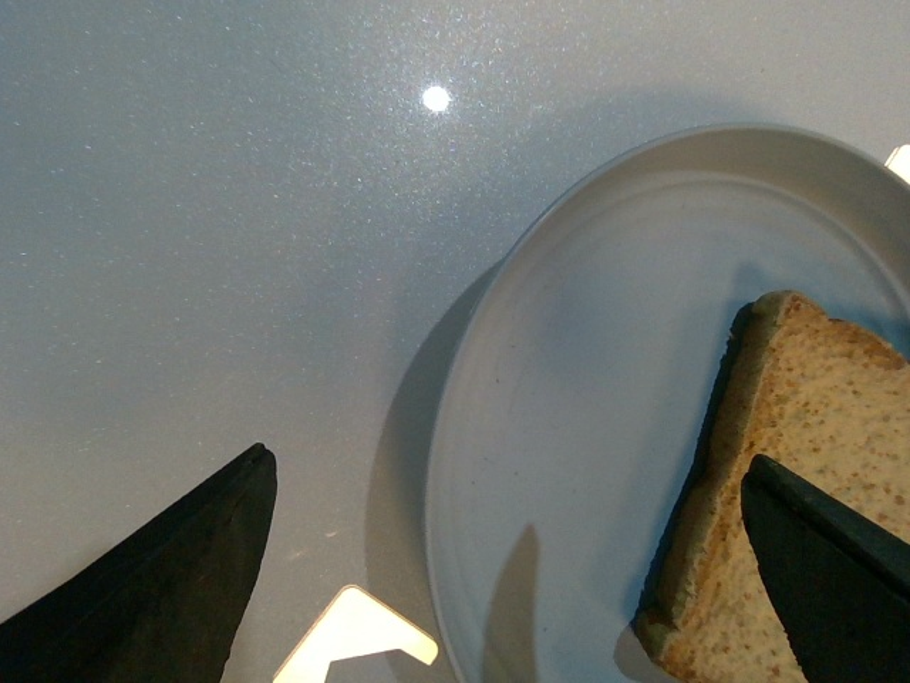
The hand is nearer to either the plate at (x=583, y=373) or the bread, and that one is the plate.
